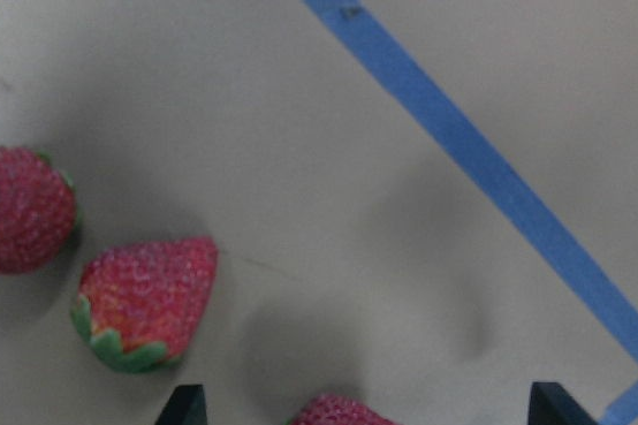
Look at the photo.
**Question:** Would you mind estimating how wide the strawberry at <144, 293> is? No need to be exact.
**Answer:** approximately 3 centimeters

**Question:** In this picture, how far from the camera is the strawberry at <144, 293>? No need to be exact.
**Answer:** approximately 12 centimeters

